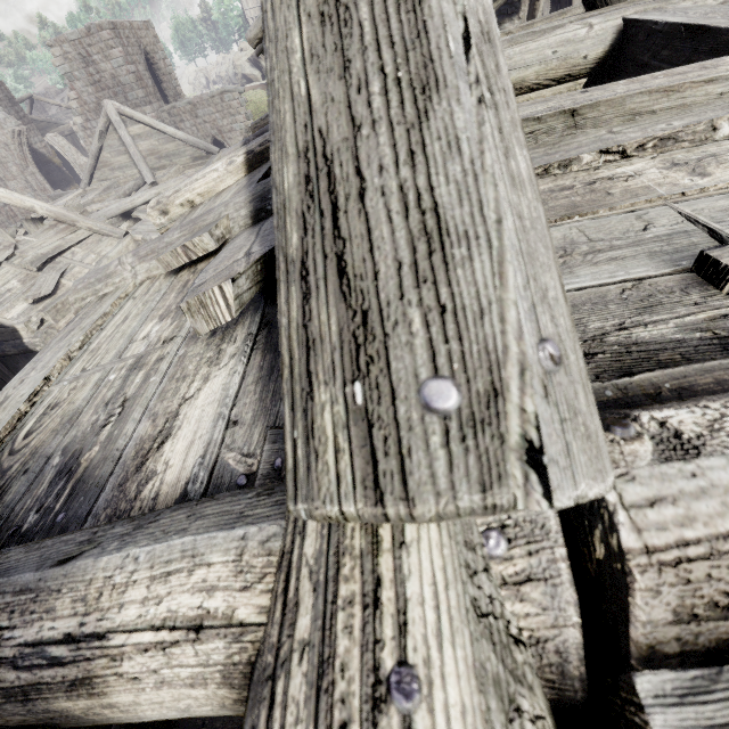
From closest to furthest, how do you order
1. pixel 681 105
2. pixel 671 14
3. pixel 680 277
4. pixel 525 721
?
pixel 525 721, pixel 680 277, pixel 681 105, pixel 671 14

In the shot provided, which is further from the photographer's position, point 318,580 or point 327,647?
point 318,580

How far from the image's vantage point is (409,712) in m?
0.34

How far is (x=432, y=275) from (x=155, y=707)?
895mm

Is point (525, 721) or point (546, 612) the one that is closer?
point (525, 721)

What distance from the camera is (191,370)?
1393mm

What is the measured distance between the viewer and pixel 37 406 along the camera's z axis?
5.84 feet

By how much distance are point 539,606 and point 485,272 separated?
40cm

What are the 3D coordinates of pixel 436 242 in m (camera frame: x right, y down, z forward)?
(0.08, -0.14, 0.41)

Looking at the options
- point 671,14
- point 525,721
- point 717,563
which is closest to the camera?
point 525,721

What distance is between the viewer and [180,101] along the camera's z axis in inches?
978

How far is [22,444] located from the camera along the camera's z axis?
155 centimetres

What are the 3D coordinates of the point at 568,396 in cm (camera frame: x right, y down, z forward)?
(22, 4, 40)

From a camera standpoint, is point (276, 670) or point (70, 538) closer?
point (276, 670)

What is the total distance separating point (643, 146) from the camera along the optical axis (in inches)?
62.9

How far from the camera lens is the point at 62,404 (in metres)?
1.67

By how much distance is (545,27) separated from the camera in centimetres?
442

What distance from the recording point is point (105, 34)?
71.0 feet

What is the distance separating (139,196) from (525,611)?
61.4ft

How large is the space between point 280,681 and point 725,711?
442 millimetres

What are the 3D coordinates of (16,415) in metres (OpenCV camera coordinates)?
(-1.64, 0.24, 1.72)

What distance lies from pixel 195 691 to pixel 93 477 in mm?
848

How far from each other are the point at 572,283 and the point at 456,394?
3.20ft
